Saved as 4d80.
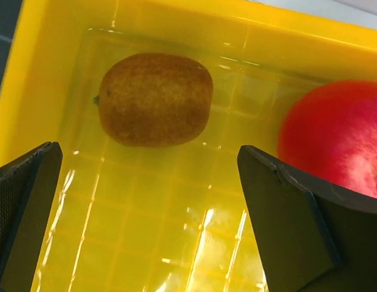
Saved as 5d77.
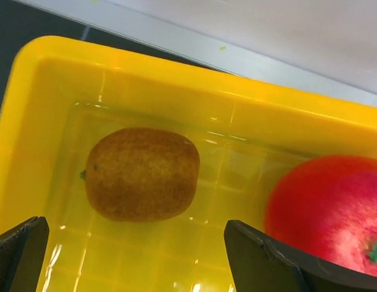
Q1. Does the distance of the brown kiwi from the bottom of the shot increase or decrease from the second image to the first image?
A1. Increase

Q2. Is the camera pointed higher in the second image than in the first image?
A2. Yes

